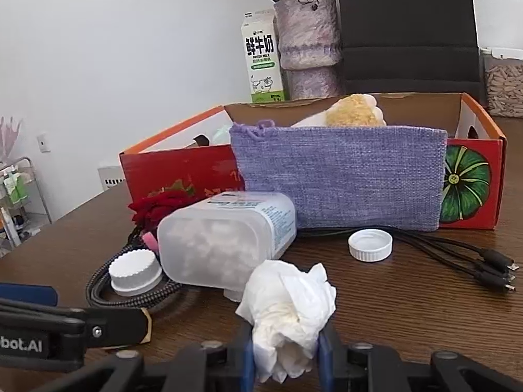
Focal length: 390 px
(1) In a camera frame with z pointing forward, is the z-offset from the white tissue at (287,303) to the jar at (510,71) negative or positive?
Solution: positive
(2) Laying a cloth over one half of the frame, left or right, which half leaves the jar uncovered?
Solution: left
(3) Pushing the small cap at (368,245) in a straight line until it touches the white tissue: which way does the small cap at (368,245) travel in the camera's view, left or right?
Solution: left
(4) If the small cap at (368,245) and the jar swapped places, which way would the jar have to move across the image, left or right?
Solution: left
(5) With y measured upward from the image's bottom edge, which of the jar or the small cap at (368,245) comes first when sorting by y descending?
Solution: the jar
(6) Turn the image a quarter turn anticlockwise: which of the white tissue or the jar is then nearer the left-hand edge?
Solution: the jar
